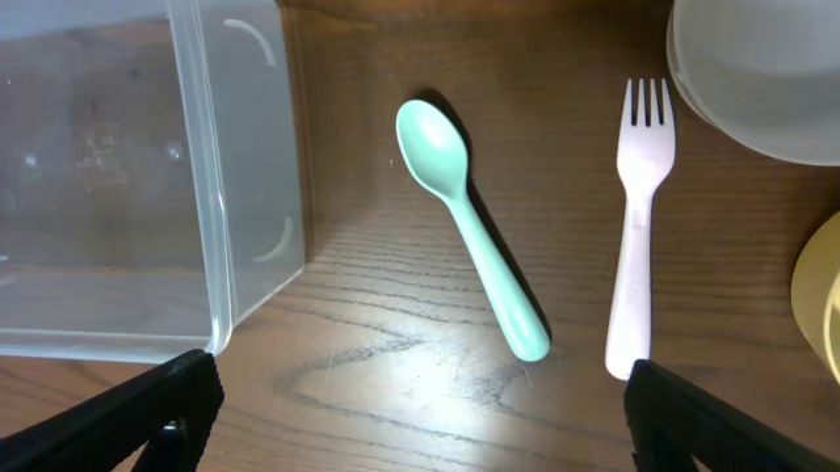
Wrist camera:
Operator: Tell me the distance from the viewpoint to the container seen at (152, 228).
Robot: About 28.9cm from the camera.
Operator: how much to nudge the hand left or right for the container seen at (152, 228)
Robot: From here, 18.1cm left.
